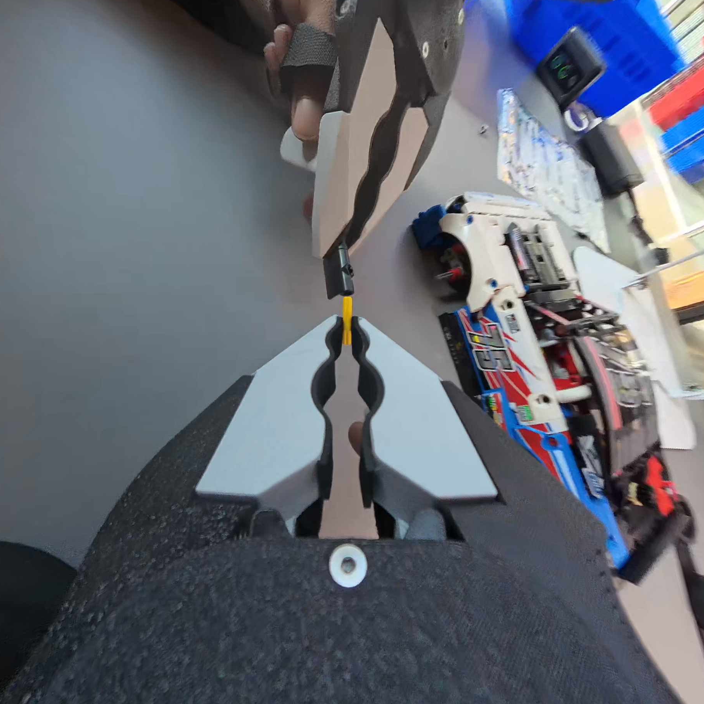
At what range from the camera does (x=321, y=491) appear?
0.077m

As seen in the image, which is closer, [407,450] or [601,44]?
[407,450]

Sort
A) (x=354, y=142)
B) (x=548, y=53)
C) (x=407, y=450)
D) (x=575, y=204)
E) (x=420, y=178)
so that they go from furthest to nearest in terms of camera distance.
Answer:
(x=548, y=53) > (x=575, y=204) > (x=420, y=178) > (x=354, y=142) > (x=407, y=450)

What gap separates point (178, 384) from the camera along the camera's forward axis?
0.147m

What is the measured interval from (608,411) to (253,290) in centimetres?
21.2

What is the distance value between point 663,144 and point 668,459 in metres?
5.268

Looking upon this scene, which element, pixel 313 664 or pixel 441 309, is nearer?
pixel 313 664

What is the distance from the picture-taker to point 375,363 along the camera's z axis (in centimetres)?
10.2

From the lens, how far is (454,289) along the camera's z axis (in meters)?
0.253

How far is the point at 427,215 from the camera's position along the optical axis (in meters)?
0.235

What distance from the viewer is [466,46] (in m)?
0.386

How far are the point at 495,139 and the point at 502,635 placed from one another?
44.3cm

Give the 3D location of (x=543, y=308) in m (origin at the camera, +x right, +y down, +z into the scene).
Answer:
(0.124, -0.028, 0.201)

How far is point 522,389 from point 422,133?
168 mm

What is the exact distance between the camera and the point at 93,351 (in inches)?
5.32

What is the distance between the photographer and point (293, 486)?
0.067m

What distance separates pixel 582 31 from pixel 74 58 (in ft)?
2.015

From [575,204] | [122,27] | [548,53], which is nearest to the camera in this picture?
[122,27]

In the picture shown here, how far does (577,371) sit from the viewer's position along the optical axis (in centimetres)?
24.3

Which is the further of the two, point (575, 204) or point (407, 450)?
point (575, 204)

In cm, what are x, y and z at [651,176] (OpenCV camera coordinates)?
(296.2, -174.1, 306.7)

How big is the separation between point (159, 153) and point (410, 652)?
231 mm

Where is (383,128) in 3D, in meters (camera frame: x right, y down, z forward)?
(0.017, -0.123, 0.169)
